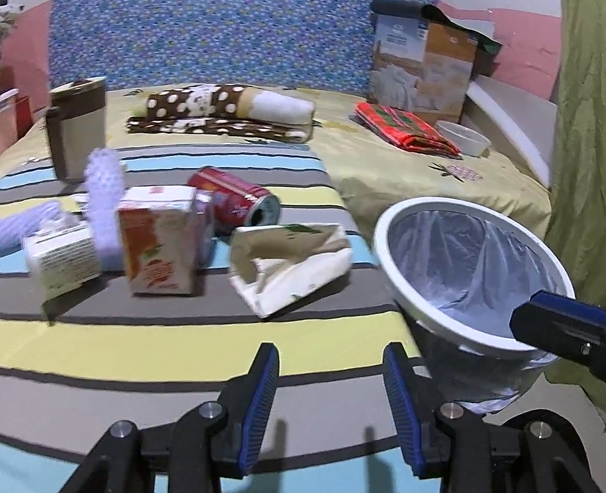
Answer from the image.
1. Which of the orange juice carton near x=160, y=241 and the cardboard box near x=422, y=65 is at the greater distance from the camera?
the cardboard box
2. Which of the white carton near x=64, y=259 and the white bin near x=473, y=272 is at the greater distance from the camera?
the white bin
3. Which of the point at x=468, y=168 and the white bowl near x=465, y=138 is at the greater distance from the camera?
the white bowl near x=465, y=138
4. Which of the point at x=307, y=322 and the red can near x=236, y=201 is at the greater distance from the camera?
the red can near x=236, y=201
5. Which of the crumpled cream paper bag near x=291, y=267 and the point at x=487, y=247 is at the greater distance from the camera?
the point at x=487, y=247
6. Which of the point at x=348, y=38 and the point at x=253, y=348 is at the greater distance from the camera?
the point at x=348, y=38
